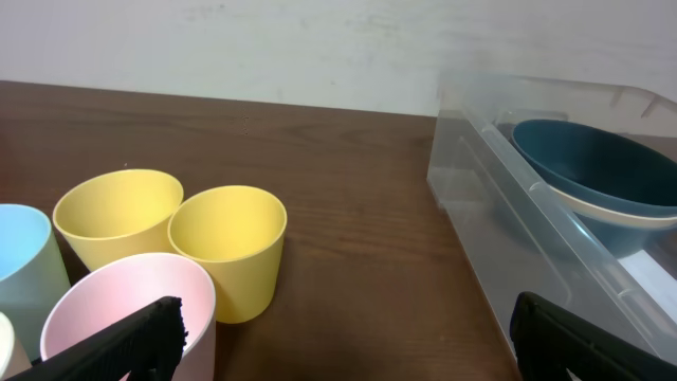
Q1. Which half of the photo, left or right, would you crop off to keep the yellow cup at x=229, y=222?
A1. Right

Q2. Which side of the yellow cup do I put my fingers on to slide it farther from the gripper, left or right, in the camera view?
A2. Right

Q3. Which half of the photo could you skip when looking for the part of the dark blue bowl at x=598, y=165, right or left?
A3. Left

